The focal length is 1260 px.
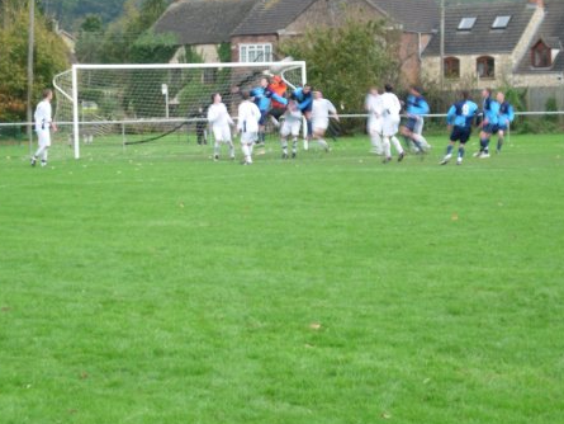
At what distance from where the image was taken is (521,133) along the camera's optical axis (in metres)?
46.5

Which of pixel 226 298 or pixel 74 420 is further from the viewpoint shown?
pixel 226 298

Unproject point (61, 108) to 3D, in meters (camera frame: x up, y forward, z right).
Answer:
(3.34, 40.60, -7.13)

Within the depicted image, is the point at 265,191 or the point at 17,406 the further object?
the point at 265,191

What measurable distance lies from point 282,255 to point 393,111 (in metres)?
16.3

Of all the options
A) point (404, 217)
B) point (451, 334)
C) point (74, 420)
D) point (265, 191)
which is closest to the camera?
point (74, 420)

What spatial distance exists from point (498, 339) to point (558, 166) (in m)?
17.5

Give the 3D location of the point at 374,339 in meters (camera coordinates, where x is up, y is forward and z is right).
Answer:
(-0.93, 9.26, 0.68)

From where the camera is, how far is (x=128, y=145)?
41538mm

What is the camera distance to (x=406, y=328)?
31.6 ft

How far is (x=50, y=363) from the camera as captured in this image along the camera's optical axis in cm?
868

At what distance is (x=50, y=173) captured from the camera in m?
27.3

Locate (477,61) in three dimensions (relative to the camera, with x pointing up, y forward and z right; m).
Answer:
(8.52, 71.55, 11.07)

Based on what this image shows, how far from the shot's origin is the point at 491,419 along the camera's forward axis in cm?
733

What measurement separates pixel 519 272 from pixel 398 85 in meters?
41.4

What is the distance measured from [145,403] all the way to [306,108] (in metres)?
25.3

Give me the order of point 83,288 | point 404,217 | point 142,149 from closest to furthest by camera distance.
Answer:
1. point 83,288
2. point 404,217
3. point 142,149

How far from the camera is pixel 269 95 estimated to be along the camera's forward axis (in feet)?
109

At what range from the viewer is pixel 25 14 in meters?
61.9

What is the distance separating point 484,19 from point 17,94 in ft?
96.9

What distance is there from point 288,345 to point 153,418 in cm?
189

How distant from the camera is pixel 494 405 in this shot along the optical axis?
7611 millimetres

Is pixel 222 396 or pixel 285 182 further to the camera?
pixel 285 182
